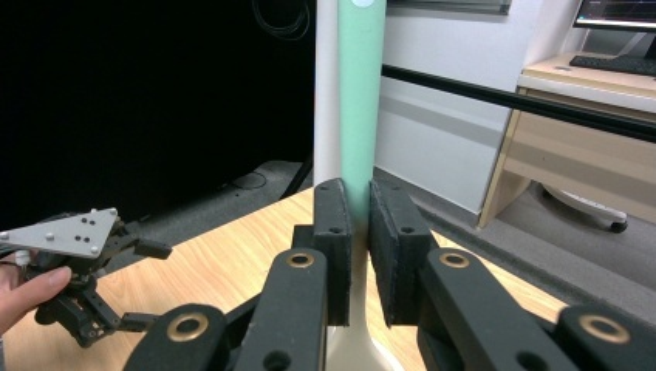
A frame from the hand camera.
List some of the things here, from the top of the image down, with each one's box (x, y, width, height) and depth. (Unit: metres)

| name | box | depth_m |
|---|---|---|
| white tube | [313, 0, 27, 186] | 0.176 |
| black keyboard | [569, 54, 87, 23] | 1.276 |
| wooden desk | [478, 54, 178, 173] | 1.170 |
| black metal bar | [382, 65, 274, 77] | 0.866 |
| white office chair base | [543, 184, 85, 49] | 1.563 |
| wooden desk | [5, 190, 560, 181] | 0.528 |

